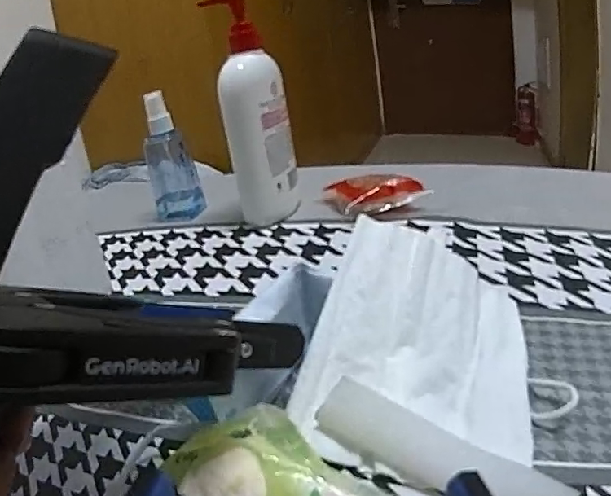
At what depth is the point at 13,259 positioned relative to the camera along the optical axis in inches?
10.47

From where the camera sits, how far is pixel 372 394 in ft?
0.640

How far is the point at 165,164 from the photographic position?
0.463 metres

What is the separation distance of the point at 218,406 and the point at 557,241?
277mm

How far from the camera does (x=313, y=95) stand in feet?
7.641

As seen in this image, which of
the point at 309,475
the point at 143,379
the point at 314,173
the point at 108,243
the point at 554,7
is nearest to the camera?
the point at 143,379

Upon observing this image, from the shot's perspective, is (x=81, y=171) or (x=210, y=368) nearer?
(x=210, y=368)

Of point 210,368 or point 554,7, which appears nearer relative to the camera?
point 210,368

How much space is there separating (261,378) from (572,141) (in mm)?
2796

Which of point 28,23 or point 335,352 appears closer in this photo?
point 335,352

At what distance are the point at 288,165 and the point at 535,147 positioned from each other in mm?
3417

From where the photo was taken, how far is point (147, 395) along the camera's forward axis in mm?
118

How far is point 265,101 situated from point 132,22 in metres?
1.331

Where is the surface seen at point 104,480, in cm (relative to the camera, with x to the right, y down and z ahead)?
(-9.1, 10.0, 19.1)

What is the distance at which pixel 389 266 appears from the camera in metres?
0.232

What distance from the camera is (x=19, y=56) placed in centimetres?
10.3

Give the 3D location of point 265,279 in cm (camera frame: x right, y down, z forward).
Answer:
(-2.7, 2.2, 34.1)

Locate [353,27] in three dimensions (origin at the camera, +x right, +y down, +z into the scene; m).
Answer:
(0.304, -1.477, 3.073)

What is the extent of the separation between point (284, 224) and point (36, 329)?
1.097ft

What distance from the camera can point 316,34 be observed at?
2.373 m

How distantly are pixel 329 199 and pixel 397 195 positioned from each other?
85 millimetres

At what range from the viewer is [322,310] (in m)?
0.243

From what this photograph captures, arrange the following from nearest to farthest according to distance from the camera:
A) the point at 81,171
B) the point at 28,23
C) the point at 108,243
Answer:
the point at 108,243, the point at 28,23, the point at 81,171
